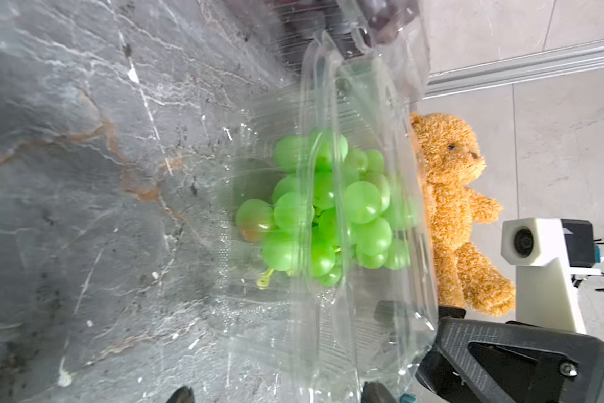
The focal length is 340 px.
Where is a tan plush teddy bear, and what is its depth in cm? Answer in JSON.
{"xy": [470, 279], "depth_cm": 52.0}
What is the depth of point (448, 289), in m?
0.452
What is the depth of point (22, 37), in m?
0.091
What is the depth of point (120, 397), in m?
0.115
